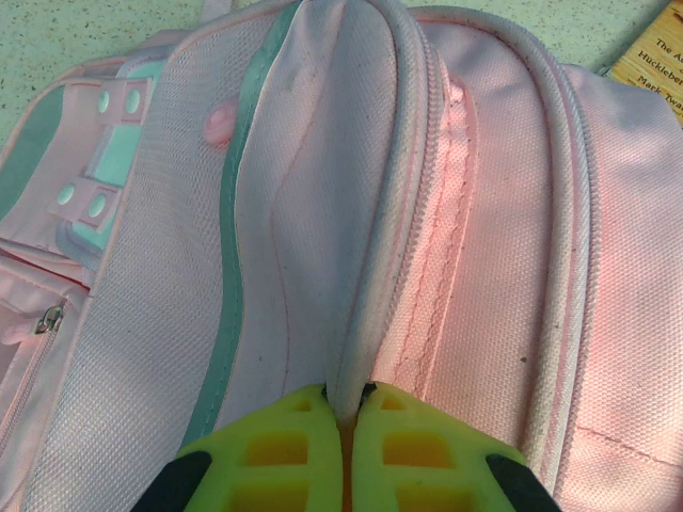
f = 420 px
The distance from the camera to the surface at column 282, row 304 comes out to 0.112 m.
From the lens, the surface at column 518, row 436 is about 0.090 m away.
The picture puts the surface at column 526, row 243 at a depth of 0.100 m.
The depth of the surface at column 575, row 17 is 0.418 m.
